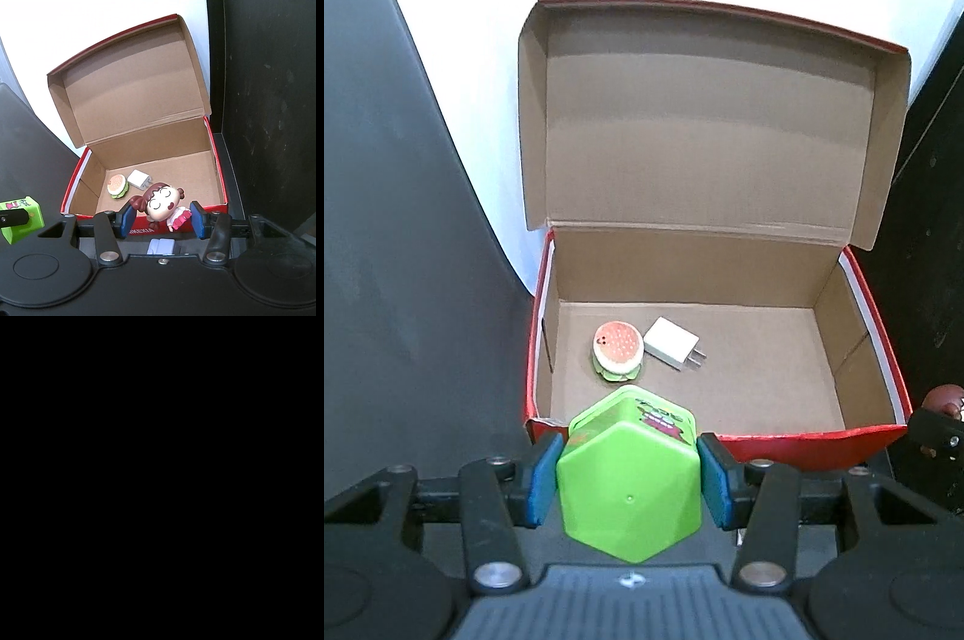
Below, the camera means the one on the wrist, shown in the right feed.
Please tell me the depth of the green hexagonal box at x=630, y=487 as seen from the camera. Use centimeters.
12.3 centimeters
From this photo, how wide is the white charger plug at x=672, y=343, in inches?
1.9 inches
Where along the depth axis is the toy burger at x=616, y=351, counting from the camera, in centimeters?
39.6 centimeters
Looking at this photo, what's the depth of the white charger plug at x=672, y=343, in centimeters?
42.2 centimeters
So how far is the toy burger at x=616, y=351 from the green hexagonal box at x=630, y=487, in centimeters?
27.6 centimeters
